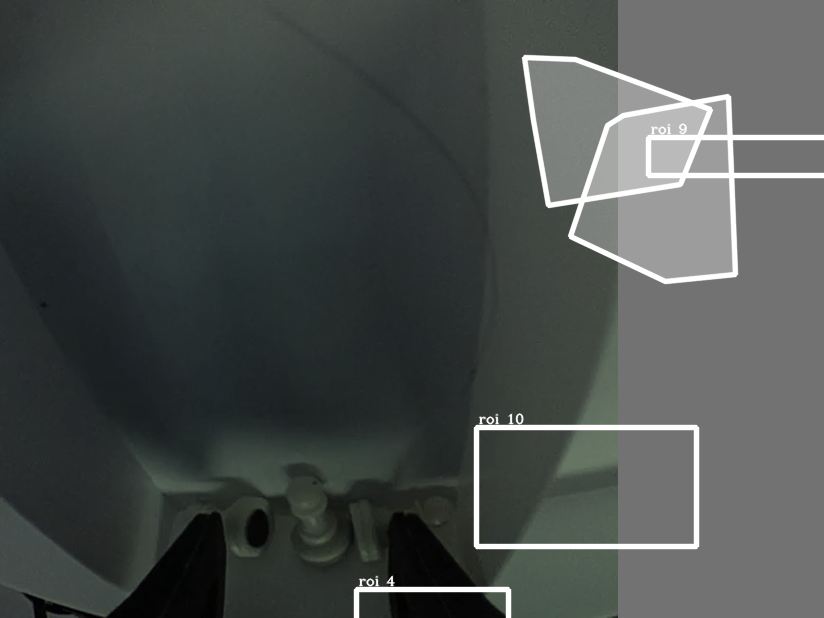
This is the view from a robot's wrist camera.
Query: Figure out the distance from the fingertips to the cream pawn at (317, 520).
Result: The gap is 5 mm.
